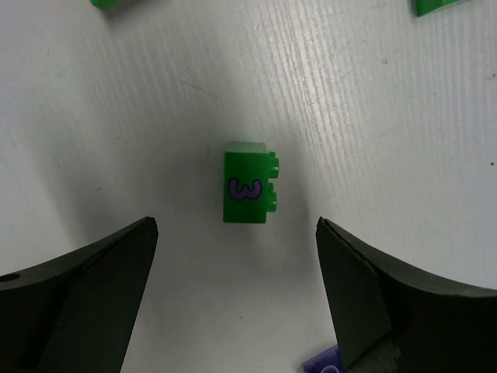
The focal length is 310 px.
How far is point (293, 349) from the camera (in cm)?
19.4
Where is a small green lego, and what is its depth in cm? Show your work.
Position in the image: (251, 165)
Opposite edges: (224, 182), (269, 182)
Span in the image = 269 - 224 = 45 px
Actual span ≈ 1.9 cm
Distance = focal length * actual span / span in the image = 310 * 1.9 / 45 = 13.1 cm
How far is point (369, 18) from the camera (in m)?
0.139
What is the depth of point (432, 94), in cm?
14.9
